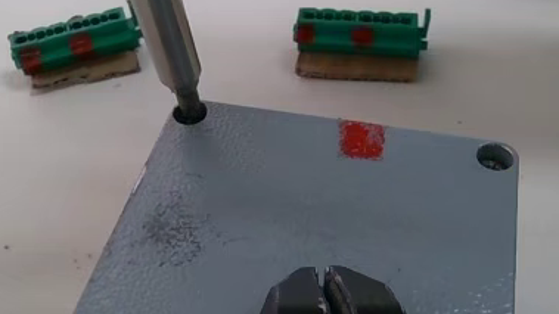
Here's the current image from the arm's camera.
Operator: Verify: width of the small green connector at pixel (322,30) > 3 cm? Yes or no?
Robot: No
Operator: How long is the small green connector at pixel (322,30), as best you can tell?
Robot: My estimate is 4.8 cm.
